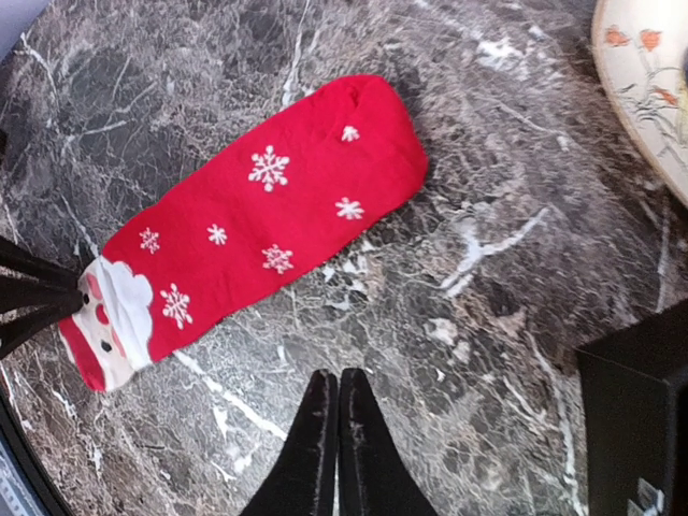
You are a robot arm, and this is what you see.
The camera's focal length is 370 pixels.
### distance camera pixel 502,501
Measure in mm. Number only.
160

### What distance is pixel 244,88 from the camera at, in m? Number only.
0.200

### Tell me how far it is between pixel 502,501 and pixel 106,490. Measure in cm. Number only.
27.0

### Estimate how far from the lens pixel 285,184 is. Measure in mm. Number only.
180

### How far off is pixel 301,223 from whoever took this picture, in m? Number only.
0.178

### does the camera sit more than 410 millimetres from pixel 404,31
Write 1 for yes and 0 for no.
0

